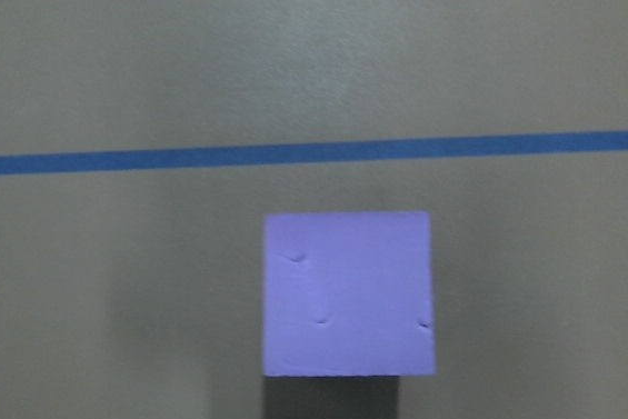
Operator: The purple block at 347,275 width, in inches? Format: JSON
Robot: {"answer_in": 2.4}
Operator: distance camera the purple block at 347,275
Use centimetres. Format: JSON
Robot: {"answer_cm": 18.9}
